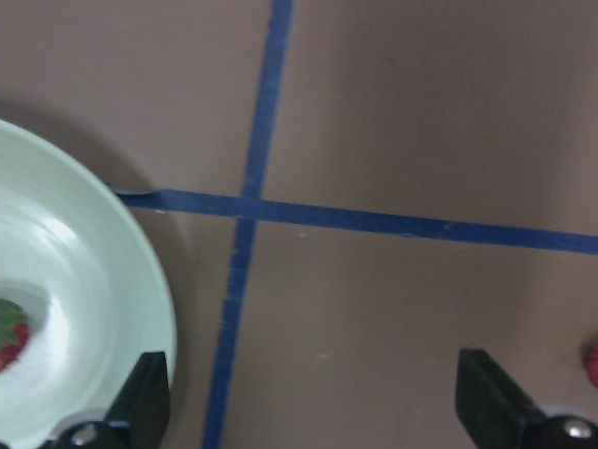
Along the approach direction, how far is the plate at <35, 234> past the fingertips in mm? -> 56 millimeters
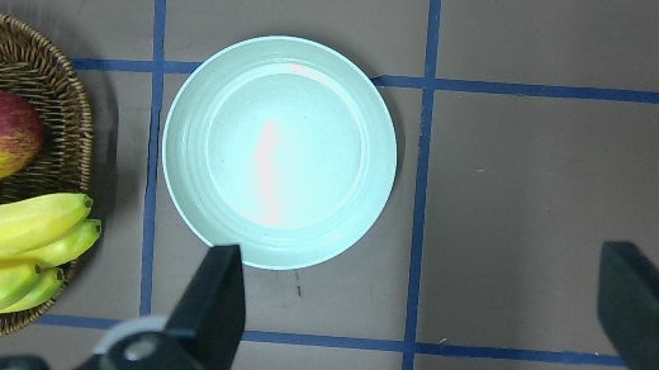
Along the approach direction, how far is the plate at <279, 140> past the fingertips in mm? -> 353 millimeters
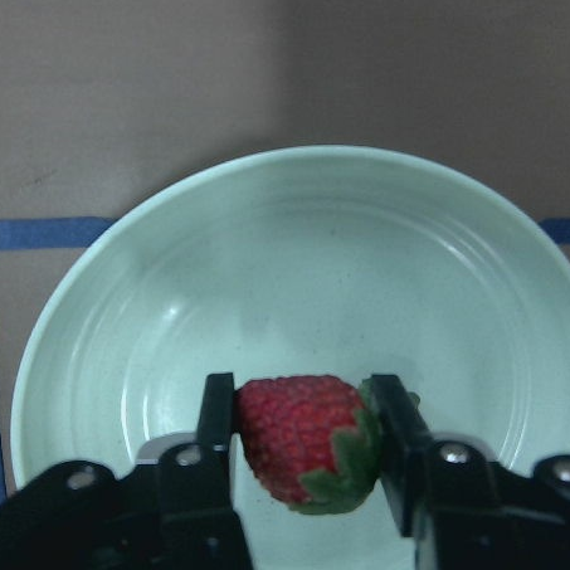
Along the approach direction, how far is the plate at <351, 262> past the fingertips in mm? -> 47 millimeters
